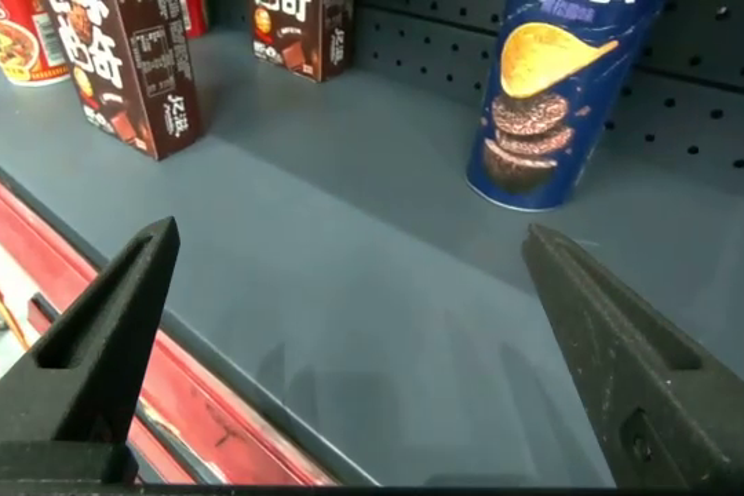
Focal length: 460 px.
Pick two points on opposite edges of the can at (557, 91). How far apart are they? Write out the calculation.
Physical size ~ 7.0 cm
Endpoints: (495, 61), (607, 115)
Apparent size = sqrt((607 - 495)**2 + (115 - 61)**2) = 124 px
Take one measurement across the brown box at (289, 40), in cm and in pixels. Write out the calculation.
Physical size ~ 9.5 cm
Endpoints: (254, 40), (352, 40)
Apparent size = 352 - 254 = 98 px
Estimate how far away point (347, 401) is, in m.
0.20
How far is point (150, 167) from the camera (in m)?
0.33
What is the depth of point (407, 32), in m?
0.40
